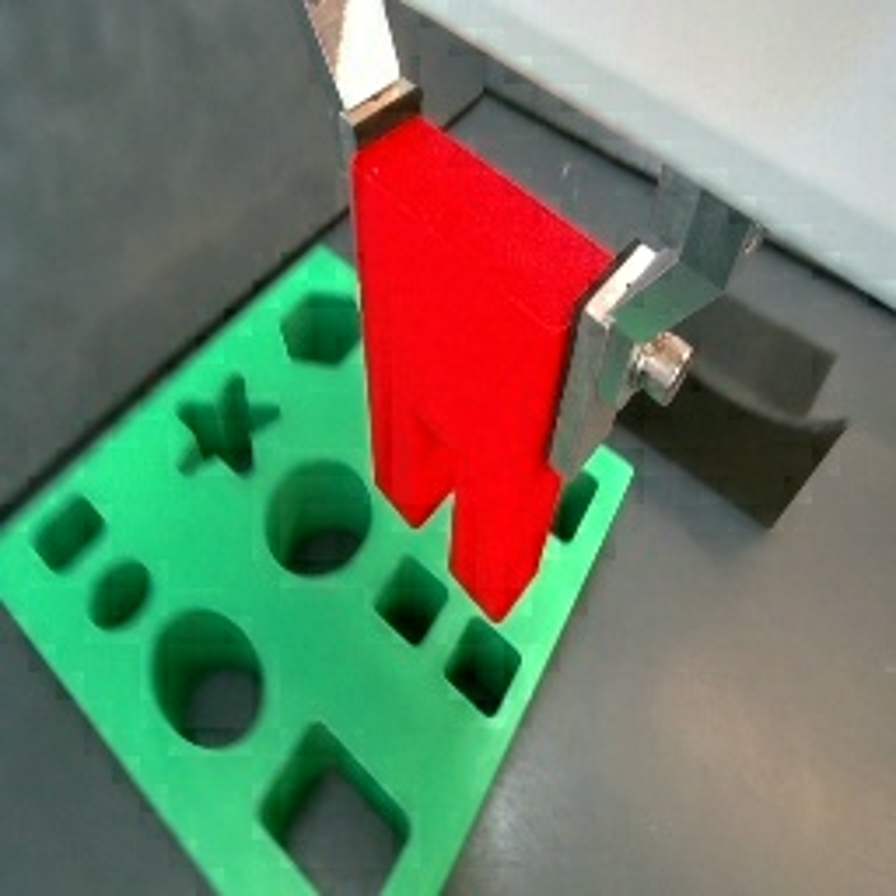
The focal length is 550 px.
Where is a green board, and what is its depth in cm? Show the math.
Pixel: (236, 523)
Edge pixels: (96, 446), (510, 740)
Span in the image = √((510 - 96)² + (740 - 446)²) = 508 px
Real span ≈ 23.0 cm
Distance from the camera = focal length × real span / span in the image = 550 × 23.0 / 508 = 24.9 cm
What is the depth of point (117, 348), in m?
0.353
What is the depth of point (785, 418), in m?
0.302
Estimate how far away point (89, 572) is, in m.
0.247
